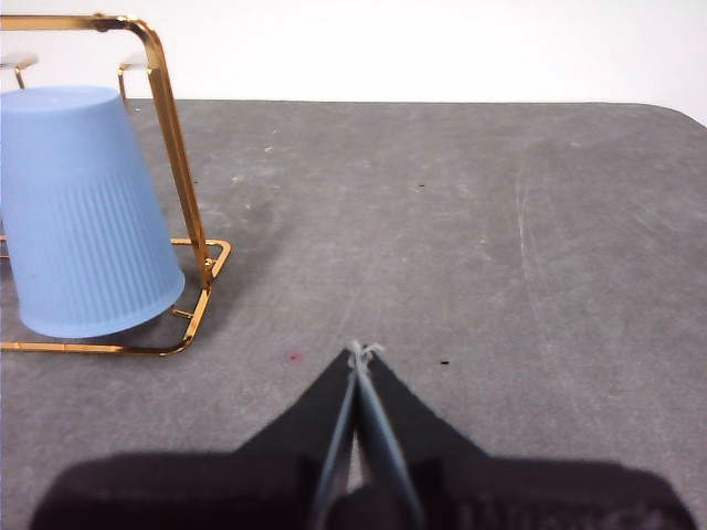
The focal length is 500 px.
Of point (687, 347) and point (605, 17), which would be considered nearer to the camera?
point (687, 347)

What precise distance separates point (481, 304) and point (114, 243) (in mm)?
224

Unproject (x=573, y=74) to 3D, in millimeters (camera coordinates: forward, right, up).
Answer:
(685, 289, 259)

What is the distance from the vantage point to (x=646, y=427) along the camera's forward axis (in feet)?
0.833

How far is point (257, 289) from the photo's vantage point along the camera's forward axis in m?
0.348

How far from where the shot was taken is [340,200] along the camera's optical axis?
1.514 ft

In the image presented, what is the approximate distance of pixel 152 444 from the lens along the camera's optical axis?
245mm

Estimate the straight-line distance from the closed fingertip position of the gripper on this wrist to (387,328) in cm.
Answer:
18.3

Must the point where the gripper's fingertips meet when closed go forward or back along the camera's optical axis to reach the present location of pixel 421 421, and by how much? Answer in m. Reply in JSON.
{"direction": "back", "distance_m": 0.043}

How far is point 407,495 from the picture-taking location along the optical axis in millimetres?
74

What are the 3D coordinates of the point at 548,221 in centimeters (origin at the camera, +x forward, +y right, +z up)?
(42.8, 16.0, 3.6)

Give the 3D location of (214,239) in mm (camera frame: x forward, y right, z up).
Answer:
(402, -119, 20)

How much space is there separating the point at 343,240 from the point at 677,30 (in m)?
0.567

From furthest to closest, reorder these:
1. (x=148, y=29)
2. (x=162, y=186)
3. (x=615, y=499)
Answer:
(x=162, y=186) > (x=148, y=29) > (x=615, y=499)

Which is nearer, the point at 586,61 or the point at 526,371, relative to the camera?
the point at 526,371

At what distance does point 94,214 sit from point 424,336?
0.193m

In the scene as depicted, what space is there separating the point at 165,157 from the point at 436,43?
15.14 inches

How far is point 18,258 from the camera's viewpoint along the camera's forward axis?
24.0 centimetres

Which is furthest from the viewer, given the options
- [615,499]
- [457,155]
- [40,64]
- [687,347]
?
[40,64]

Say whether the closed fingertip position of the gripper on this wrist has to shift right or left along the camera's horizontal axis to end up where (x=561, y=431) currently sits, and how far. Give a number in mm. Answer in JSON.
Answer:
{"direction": "right", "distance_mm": 101}

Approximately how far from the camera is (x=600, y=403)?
0.267m

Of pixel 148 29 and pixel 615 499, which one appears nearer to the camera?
pixel 615 499

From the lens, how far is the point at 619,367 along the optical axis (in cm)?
28.8

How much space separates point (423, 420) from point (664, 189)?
0.489 metres

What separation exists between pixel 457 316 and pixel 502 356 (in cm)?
4.1

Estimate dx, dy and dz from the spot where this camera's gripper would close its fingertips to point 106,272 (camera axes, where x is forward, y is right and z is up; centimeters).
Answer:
(10.9, -12.4, 2.2)

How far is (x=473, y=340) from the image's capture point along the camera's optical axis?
30.5 cm
